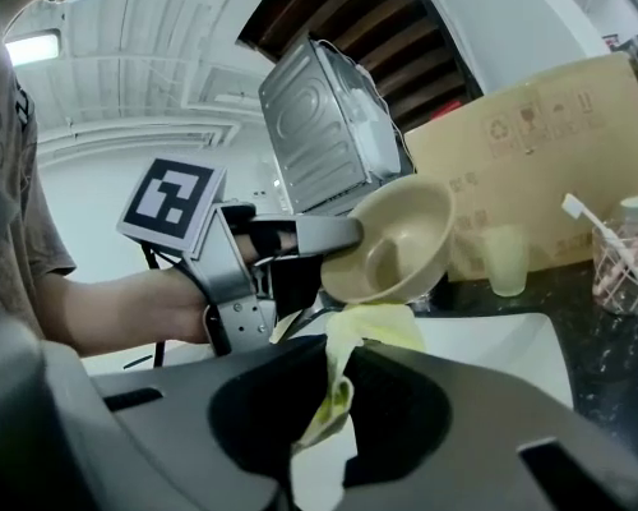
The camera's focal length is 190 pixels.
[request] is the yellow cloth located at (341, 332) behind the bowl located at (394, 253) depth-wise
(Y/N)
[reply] N
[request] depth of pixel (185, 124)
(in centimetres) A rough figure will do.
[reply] 149
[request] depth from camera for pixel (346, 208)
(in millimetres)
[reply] 771
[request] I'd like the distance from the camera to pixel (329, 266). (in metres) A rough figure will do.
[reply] 0.17
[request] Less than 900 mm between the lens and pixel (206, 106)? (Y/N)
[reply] N
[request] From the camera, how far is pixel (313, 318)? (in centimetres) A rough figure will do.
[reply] 45
